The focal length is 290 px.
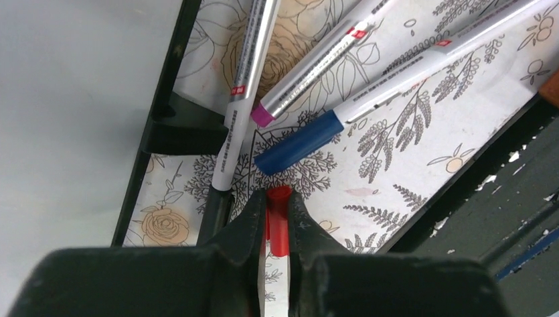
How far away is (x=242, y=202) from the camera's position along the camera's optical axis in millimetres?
153

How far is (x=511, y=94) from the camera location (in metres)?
0.127

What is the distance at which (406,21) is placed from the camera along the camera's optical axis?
0.113 meters

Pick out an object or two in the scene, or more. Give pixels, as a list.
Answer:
- red marker cap (280,226)

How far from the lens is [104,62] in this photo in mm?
85

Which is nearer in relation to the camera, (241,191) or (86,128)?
(86,128)

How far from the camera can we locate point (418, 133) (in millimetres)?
135

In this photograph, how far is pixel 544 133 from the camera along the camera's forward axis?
0.134 metres

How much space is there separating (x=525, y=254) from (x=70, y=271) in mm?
222

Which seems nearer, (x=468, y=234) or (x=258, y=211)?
(x=258, y=211)

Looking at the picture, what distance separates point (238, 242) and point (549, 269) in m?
0.203

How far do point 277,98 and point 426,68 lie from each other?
6.0 cm

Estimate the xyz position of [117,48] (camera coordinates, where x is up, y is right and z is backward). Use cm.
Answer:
(3.3, -4.8, -8.5)

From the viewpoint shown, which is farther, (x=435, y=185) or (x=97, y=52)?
(x=435, y=185)

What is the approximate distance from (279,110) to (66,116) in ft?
0.240

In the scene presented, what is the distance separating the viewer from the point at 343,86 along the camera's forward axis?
0.125 metres

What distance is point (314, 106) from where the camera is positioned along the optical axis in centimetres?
12.9

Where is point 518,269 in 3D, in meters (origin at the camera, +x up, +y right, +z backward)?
(-0.068, 0.146, -0.172)
